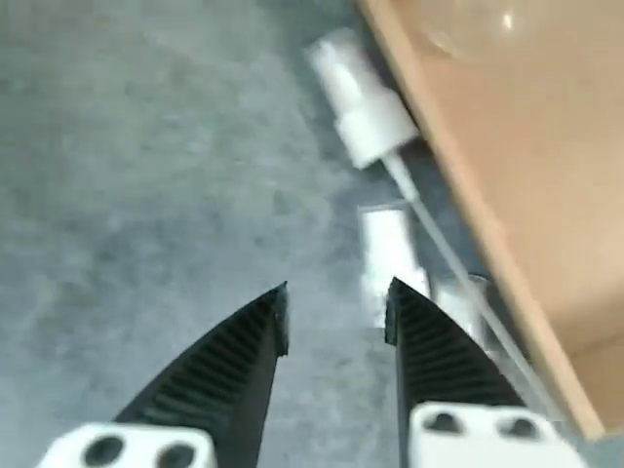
How far away from the viewer does the box wall located at x=468, y=175 sit?
A: 24.6 cm
B: 53.7 cm
C: 117.2 cm
D: 11.3 cm
Answer:
D
What is the distance between pixel x=31, y=327 and pixel x=497, y=217, measured point to point?
A: 9.2 cm
B: 19.0 cm
Answer:
B
Please determine how far apart the box wall located at x=468, y=175 and pixel x=392, y=137 are.
A: 5.0 cm
B: 2.7 cm
Answer:
B
Between pixel x=540, y=199 and pixel x=622, y=258, how far is it?
A: 5.3 cm
B: 3.4 cm
Answer:
B
Where along the depth axis is pixel x=622, y=258, counting from the camera?
A: 7.4 cm
B: 14.7 cm
Answer:
B
pixel x=347, y=325 vs pixel x=392, y=137, which is further away
A: pixel x=347, y=325
B: pixel x=392, y=137
Answer:
A
pixel x=488, y=426 or pixel x=497, y=217 nearer to camera
A: pixel x=488, y=426
B: pixel x=497, y=217
Answer:
A
Estimate the distance between the camera and pixel x=31, y=327.
A: 4.4 cm
B: 7.1 cm
C: 18.7 cm
D: 11.5 cm
Answer:
C
